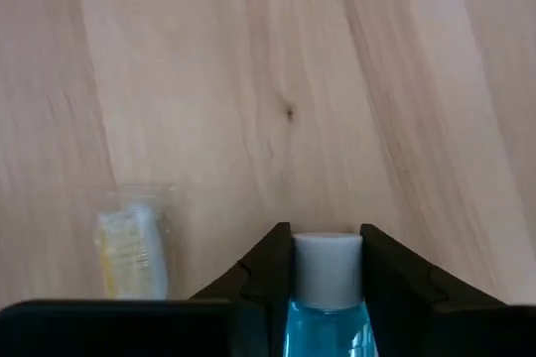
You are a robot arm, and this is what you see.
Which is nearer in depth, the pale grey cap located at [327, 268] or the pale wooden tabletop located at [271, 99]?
pale grey cap
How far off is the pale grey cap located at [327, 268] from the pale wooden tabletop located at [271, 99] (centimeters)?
7
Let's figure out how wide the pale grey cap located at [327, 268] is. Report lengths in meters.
0.02
